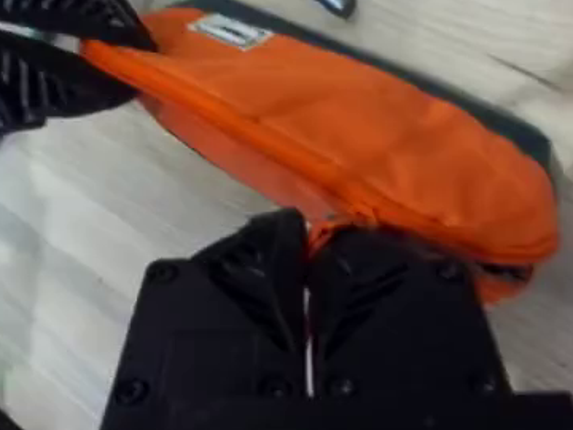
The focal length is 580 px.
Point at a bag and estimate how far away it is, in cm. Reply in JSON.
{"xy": [368, 147], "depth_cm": 22.0}
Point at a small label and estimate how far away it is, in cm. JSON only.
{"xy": [234, 32], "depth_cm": 27.7}
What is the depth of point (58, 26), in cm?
25.0
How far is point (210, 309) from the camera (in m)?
0.134
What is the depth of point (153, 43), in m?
0.263
